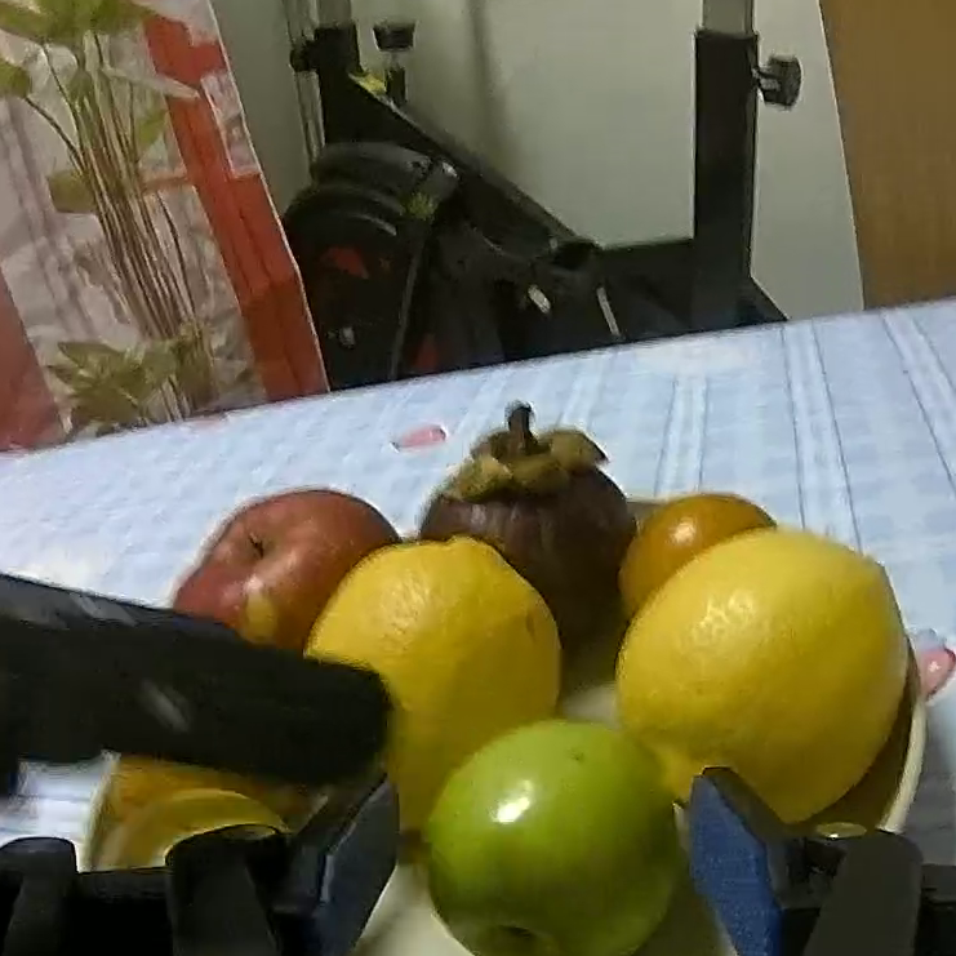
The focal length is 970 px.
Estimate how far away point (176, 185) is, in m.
1.08
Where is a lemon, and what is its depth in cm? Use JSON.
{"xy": [763, 663], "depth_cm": 17.1}
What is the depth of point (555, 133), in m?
1.33
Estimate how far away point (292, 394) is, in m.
1.27
